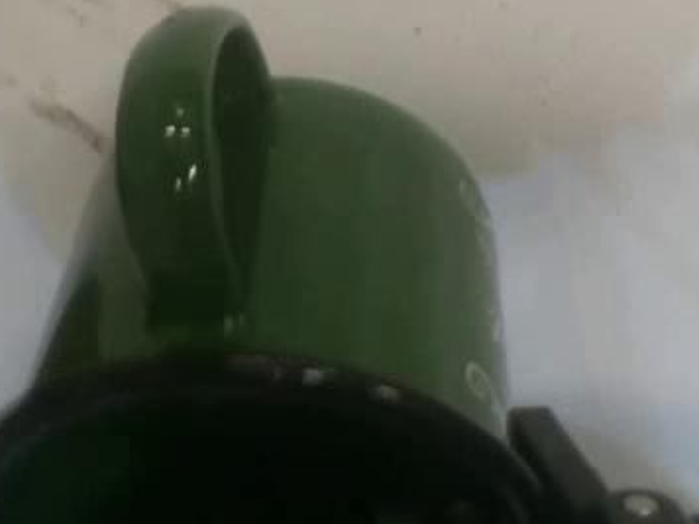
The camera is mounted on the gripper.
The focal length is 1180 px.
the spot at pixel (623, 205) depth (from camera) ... 9.5 inches
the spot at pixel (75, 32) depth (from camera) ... 9.7 inches
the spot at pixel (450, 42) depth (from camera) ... 9.3 inches
